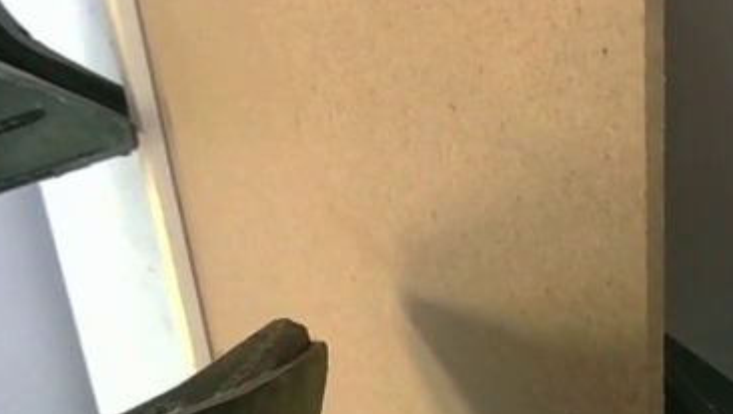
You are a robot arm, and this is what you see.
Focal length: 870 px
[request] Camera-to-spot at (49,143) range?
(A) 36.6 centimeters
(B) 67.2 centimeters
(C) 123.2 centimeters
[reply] (A)
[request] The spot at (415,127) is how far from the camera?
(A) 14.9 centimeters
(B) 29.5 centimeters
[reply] (A)
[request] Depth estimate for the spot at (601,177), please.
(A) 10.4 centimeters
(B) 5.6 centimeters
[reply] (A)
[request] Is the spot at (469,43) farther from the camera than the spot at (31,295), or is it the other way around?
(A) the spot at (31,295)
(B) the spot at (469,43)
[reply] (A)
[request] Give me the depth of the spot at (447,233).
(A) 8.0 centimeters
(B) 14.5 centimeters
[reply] (B)
